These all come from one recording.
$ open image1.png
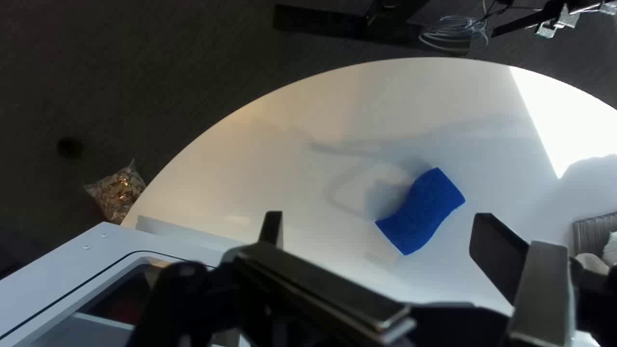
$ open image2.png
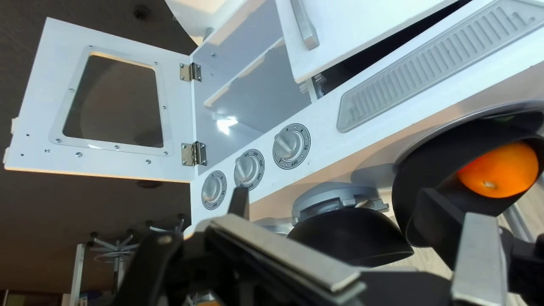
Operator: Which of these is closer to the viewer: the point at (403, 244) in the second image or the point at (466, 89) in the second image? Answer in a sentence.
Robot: I'd say the point at (466, 89) in the second image.
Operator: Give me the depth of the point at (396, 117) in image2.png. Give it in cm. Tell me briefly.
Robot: Depth: 30.2 cm.
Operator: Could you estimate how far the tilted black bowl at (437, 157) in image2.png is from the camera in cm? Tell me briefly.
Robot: About 30.6 cm.
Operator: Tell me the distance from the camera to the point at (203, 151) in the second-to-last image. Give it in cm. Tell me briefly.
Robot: Roughly 46.7 cm from the viewpoint.
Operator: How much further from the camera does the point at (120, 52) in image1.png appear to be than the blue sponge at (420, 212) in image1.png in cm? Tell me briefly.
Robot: About 68.3 cm.
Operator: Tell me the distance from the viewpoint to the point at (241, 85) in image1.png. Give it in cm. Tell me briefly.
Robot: Looks like 117.9 cm.
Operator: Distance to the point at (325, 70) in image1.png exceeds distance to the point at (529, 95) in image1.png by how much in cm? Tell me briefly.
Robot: About 72.1 cm.
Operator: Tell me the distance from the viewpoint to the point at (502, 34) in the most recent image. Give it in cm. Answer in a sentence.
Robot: I'd estimate 25.8 cm.
